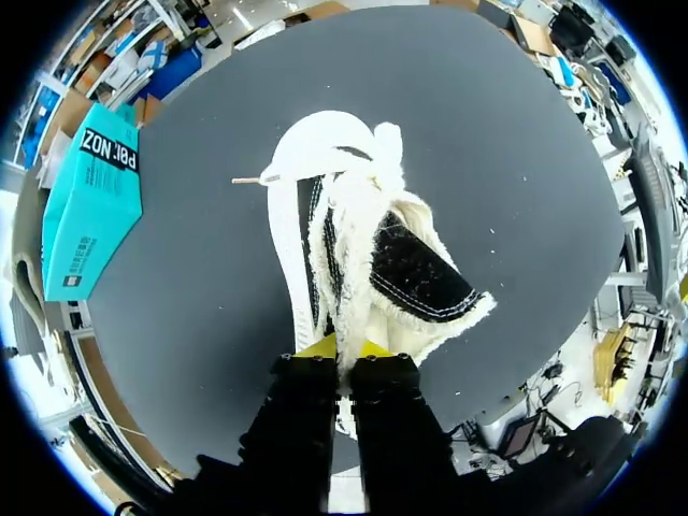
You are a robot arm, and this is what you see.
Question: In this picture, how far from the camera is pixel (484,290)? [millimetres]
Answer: 210

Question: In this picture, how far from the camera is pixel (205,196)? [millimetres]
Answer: 238

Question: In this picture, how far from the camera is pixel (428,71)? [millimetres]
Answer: 232

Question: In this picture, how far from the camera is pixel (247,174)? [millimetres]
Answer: 235

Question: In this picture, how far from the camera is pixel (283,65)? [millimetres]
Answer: 247

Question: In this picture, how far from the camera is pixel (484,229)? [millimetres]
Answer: 214

